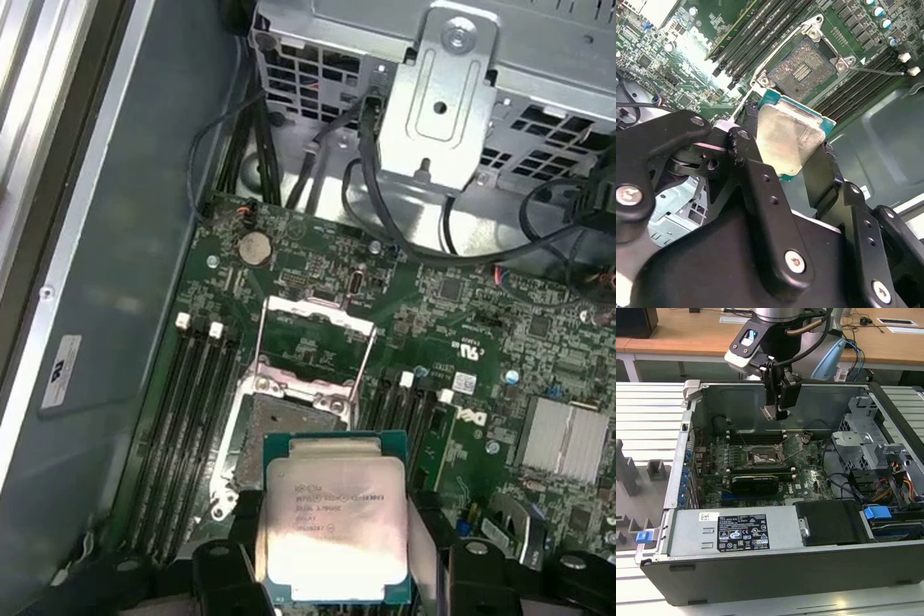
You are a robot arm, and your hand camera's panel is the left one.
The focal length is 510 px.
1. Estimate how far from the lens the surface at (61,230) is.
6.6 inches
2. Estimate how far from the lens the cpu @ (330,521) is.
6.0 inches
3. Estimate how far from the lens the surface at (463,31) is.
9.5 inches
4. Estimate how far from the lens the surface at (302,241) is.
12.5 inches
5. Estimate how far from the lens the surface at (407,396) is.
11.8 inches
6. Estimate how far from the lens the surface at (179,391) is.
12.2 inches
